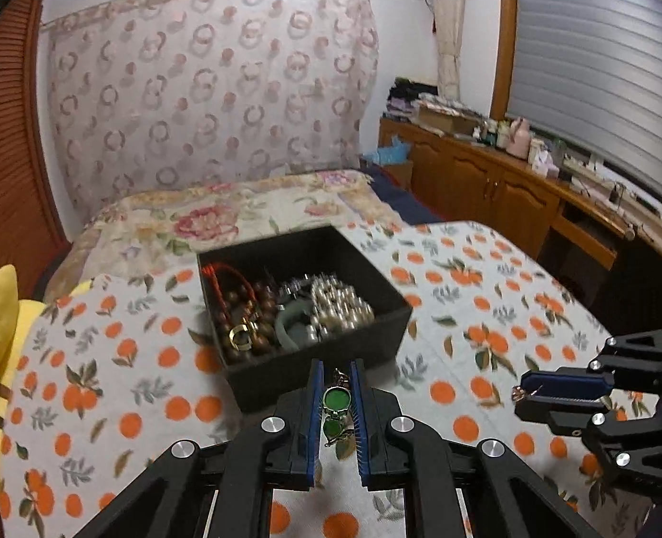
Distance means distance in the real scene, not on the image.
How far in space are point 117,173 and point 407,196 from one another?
1.826 m

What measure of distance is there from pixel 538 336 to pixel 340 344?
22.6cm

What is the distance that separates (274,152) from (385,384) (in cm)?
203.5

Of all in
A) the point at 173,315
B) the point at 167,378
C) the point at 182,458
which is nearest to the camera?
the point at 182,458

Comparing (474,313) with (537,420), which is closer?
(537,420)

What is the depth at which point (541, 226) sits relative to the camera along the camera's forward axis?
43.23 inches

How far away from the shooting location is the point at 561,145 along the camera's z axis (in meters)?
1.136

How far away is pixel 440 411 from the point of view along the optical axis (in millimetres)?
184

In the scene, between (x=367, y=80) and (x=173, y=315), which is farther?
(x=367, y=80)

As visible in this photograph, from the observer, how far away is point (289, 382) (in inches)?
6.86

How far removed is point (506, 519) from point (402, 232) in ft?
1.249

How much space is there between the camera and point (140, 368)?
0.194m

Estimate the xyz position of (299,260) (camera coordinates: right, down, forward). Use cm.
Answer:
(-2.9, -0.8, 27.6)

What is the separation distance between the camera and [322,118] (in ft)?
6.296

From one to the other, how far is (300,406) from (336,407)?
28 millimetres

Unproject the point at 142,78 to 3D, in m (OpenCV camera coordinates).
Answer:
(-1.178, -1.232, 1.271)

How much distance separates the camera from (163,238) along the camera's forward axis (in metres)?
0.896

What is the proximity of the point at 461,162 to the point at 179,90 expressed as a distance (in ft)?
5.857

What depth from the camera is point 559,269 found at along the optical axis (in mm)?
1261

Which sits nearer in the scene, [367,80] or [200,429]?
[200,429]

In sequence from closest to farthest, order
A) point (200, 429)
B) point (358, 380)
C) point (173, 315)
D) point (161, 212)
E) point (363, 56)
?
point (358, 380)
point (200, 429)
point (173, 315)
point (161, 212)
point (363, 56)

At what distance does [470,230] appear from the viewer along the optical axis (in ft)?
1.404

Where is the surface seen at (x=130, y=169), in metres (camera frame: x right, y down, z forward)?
(-1.338, -0.704, 1.557)
